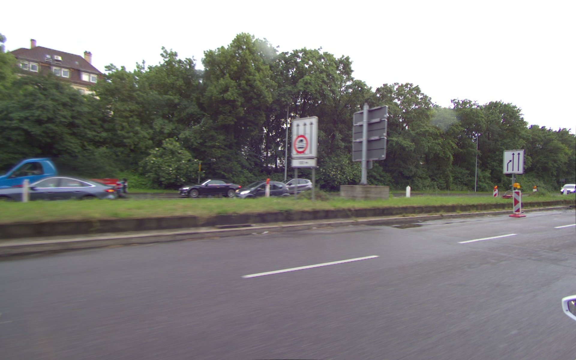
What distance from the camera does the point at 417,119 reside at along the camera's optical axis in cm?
3994

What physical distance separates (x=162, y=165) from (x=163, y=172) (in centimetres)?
65

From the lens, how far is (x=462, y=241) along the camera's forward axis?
7.82 meters

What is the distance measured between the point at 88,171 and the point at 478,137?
5570cm

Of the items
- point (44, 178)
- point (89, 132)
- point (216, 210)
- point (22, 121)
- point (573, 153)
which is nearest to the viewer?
point (216, 210)

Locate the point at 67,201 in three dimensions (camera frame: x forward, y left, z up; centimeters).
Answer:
(1063, 802, -66)

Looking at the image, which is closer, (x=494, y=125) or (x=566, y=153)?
(x=494, y=125)

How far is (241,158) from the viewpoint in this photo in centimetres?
3186

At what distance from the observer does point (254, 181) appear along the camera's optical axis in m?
32.8

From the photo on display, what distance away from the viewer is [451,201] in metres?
14.9

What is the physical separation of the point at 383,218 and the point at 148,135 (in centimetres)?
2507

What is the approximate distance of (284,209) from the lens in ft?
32.3

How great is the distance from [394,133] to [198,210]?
36025mm

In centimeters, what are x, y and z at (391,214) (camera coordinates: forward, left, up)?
(1236, -426, -128)

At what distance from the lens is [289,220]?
9.80 meters

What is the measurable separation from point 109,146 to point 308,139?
974 inches

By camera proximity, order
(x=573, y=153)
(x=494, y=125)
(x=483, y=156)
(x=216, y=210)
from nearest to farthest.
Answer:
1. (x=216, y=210)
2. (x=494, y=125)
3. (x=483, y=156)
4. (x=573, y=153)

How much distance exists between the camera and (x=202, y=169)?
1180 inches

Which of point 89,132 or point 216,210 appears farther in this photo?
point 89,132

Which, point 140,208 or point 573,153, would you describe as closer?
point 140,208

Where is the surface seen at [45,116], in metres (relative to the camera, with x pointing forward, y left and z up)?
(22.20, 18.40, 4.76)

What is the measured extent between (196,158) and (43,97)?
12.3 metres

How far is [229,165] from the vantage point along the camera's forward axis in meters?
29.8
